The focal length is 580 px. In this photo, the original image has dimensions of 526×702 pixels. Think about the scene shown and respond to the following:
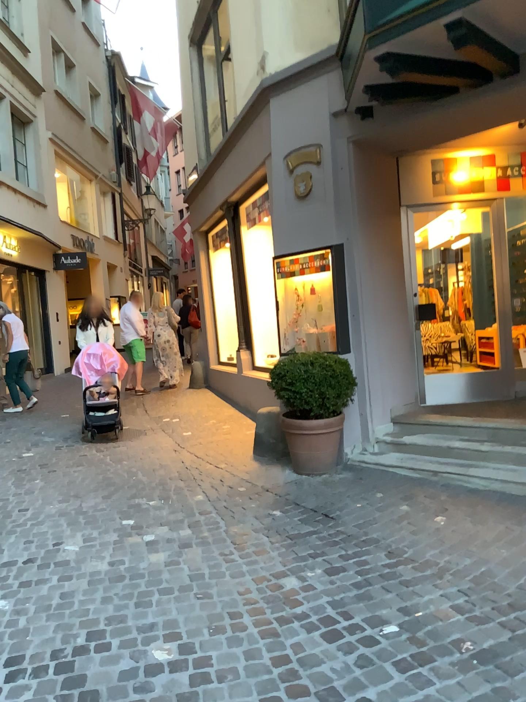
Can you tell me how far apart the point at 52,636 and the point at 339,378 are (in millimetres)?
2860

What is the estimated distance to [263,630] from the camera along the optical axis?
8.27 ft

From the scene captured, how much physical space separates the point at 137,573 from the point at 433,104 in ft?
12.7

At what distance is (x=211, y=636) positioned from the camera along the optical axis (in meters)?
2.49

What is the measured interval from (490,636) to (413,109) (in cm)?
369

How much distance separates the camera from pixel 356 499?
4172 millimetres

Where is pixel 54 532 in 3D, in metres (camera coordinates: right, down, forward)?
(-1.33, 1.21, 3.74)

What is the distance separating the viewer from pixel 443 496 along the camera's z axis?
13.6 feet

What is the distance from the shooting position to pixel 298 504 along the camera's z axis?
4.13 meters

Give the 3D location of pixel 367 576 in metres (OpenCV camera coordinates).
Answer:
(0.54, 1.19, 2.98)

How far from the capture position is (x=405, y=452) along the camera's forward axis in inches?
193

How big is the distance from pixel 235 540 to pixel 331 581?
781 millimetres

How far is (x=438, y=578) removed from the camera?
9.57 ft

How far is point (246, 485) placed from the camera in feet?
15.2

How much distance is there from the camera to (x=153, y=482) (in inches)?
188

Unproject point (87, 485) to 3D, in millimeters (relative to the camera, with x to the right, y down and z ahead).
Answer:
(-1412, 1150, 4723)

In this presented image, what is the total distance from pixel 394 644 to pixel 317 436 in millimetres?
2402
